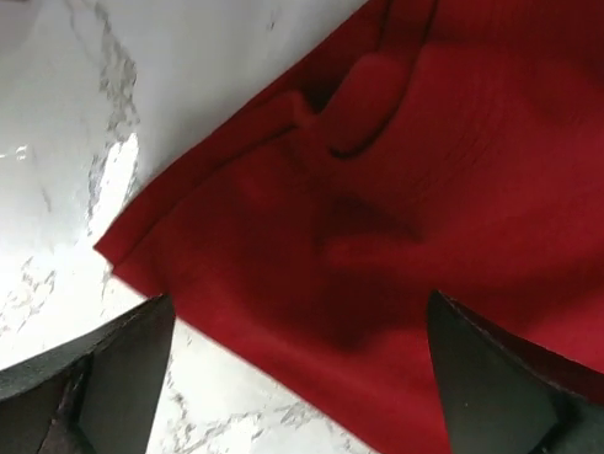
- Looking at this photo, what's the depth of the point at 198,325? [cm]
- About 16.9 cm.
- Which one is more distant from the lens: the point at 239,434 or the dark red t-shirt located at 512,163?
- The point at 239,434.
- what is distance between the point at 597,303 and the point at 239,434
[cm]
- About 15.0 cm.
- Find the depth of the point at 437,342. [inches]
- About 5.2 in.
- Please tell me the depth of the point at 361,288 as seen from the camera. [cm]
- About 17.3 cm.
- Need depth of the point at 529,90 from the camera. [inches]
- About 5.8 in.
